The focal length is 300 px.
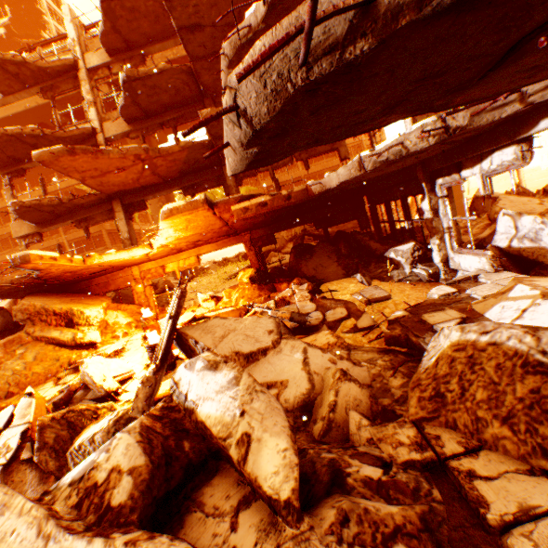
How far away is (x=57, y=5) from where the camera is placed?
41.9 metres

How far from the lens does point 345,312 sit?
711 centimetres

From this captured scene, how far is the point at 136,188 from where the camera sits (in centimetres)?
1216

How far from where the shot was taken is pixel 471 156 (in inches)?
220

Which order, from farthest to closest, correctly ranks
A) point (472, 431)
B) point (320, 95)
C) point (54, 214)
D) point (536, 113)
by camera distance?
point (54, 214)
point (536, 113)
point (472, 431)
point (320, 95)

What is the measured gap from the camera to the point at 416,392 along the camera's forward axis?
119 inches

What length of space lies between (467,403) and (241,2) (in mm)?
11291

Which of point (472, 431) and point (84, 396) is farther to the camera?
point (84, 396)

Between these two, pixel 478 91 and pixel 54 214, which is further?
pixel 54 214

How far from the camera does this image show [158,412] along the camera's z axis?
101 inches

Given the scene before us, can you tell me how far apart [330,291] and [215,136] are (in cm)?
643

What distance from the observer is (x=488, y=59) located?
1.81 meters

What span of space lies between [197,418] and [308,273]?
815 centimetres

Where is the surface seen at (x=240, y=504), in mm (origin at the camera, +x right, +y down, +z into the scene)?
(-237, 1599, 2049)

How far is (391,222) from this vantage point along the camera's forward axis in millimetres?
10541

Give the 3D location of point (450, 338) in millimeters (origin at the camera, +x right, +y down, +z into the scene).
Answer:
(1844, 674, 3145)

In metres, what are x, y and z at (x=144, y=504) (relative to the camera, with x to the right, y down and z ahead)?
(-0.80, 1.43, 1.82)

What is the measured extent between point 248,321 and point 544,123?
5.04m

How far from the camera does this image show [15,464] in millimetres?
4020

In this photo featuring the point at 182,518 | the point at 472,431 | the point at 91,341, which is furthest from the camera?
the point at 91,341

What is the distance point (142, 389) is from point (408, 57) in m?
3.92

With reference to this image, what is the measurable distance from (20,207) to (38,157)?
3.66 metres

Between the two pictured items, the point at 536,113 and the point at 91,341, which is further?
the point at 91,341
